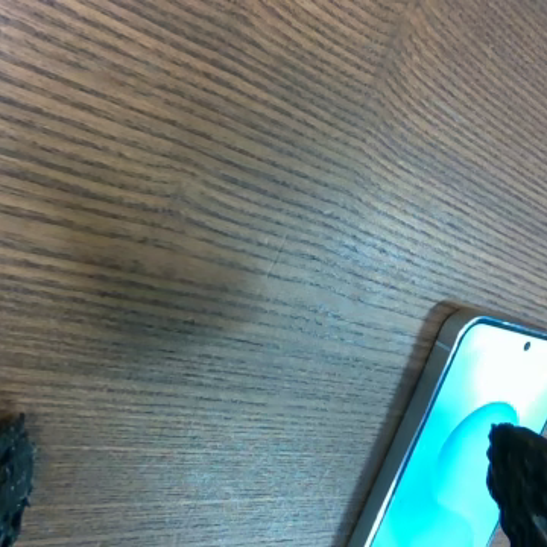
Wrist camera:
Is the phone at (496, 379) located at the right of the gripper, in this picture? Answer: yes
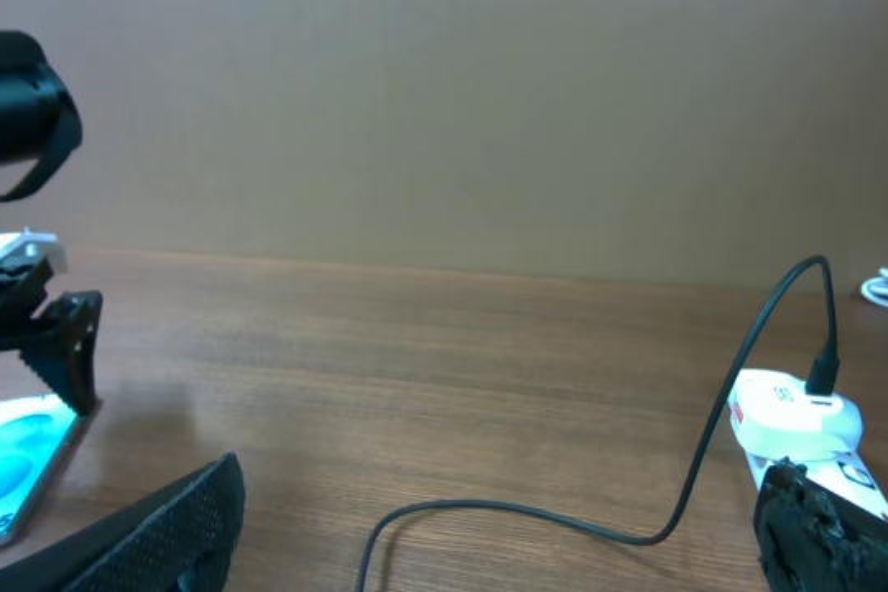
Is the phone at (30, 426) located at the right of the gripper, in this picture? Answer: no
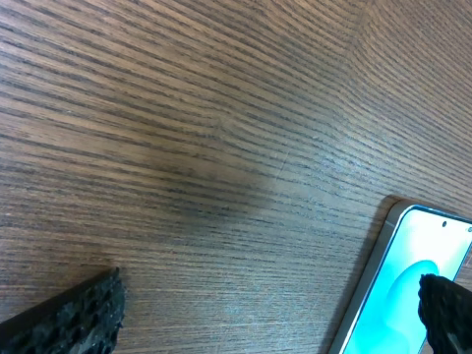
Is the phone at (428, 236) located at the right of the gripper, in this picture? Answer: yes
